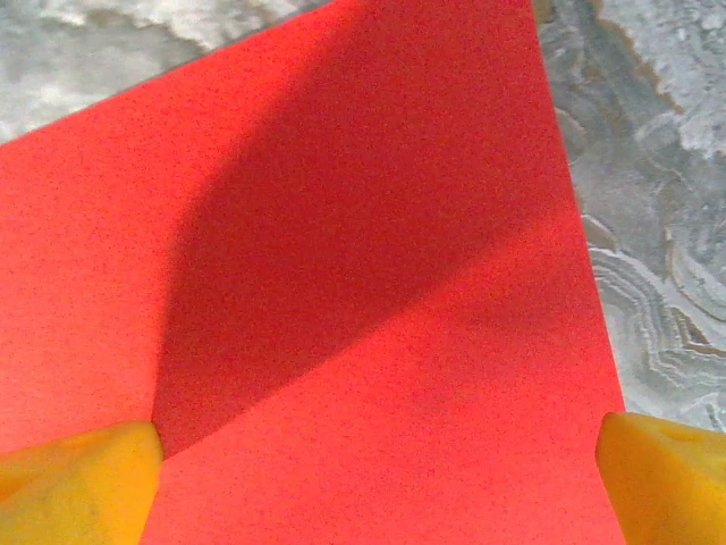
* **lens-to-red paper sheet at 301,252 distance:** 9.2 cm
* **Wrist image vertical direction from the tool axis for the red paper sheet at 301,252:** Up
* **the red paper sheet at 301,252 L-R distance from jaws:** 1.5 cm to the left
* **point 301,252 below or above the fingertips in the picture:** Above
